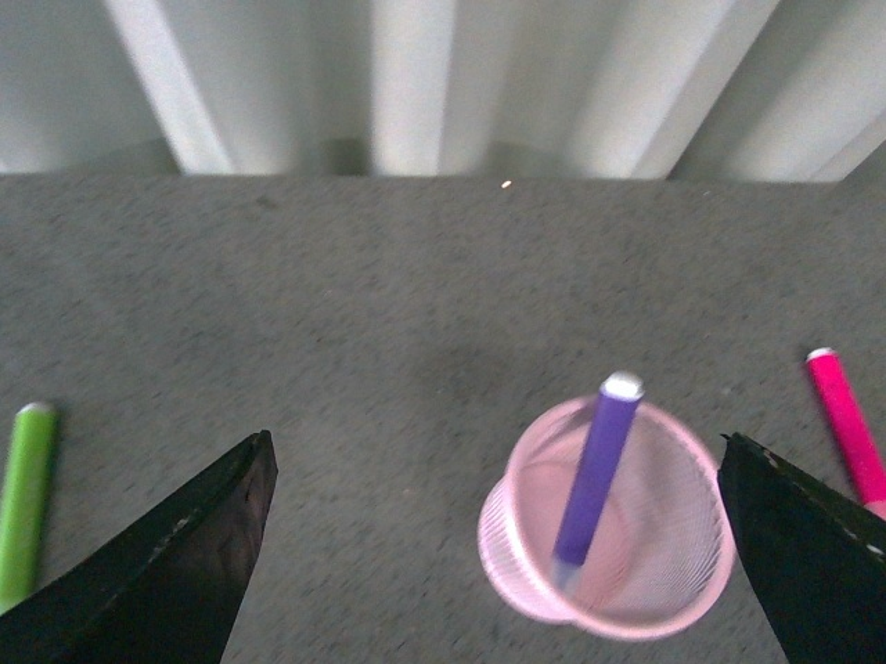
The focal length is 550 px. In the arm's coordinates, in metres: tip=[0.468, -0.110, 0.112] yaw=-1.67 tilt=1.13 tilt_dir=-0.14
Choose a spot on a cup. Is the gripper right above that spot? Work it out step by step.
Cup: pixel (659, 560)
Where the gripper would land: (421, 621)
Offset right in the picture ≈ 0.101 m
Offset up in the picture ≈ 0.018 m
Picture right, in the arm's axes = (cos(yaw), sin(yaw)) = (cos(-1.67), sin(-1.67)) = (-0.099, -0.995)
Picture up, in the arm's axes = (-sin(yaw), cos(yaw)) = (0.995, -0.099)
Move = offset right × picture right + offset up × picture up = 0.101 × (-0.099, -0.995) + 0.018 × (0.995, -0.099) = (0.008, -0.102) m
New position = tip + move = (0.468, -0.110) + (0.008, -0.102) = (0.476, -0.212) m
Length of the move = √(0.008² + (-0.102)²) = 0.102 m
Lined up (within 0.02 m)? 0.102 ≥ 0.02, so no
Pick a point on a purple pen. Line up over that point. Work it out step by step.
Purple pen: pixel (619, 397)
Where the gripper would land: (421, 621)
Offset right in the picture ≈ 0.065 m
Offset up in the picture ≈ 0.061 m
Picture right, in the arm's axes = (cos(yaw), sin(yaw)) = (cos(-1.67), sin(-1.67)) = (-0.099, -0.995)
Picture up, in the arm's axes = (-sin(yaw), cos(yaw)) = (0.995, -0.099)
Move = offset right × picture right + offset up × picture up = 0.065 × (-0.099, -0.995) + 0.061 × (0.995, -0.099) = (0.054, -0.071) m
New position = tip + move = (0.468, -0.110) + (0.054, -0.071) = (0.522, -0.181) m
Length of the move = √(0.054² + (-0.071)²) = 0.089 m
Lined up before moving (within 0.02 m)? 0.089 ≥ 0.02, so no
